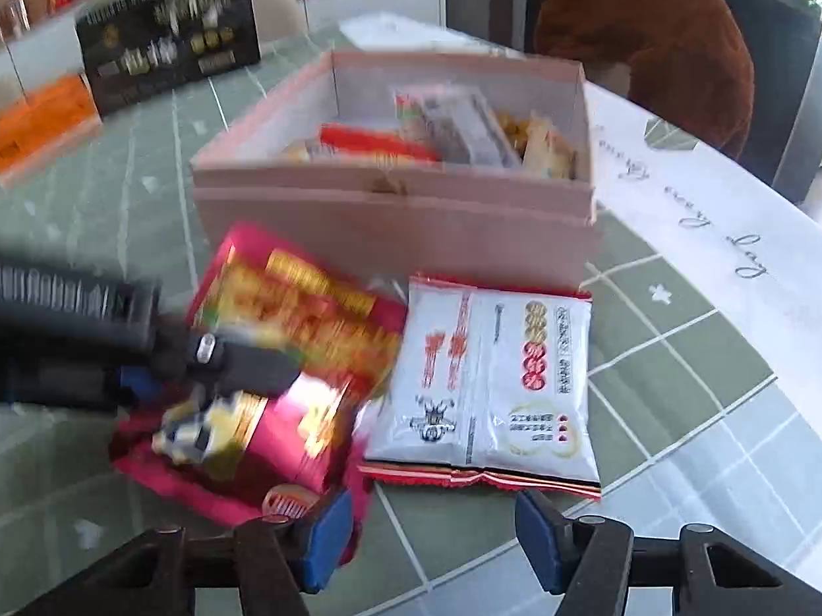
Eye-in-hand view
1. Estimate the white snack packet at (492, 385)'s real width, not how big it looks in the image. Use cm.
8
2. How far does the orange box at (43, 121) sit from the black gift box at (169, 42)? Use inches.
7
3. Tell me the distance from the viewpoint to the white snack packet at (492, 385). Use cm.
19
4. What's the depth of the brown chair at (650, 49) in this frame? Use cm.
70
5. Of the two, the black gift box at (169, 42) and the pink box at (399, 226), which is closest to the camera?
pink box
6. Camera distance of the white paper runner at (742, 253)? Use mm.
262
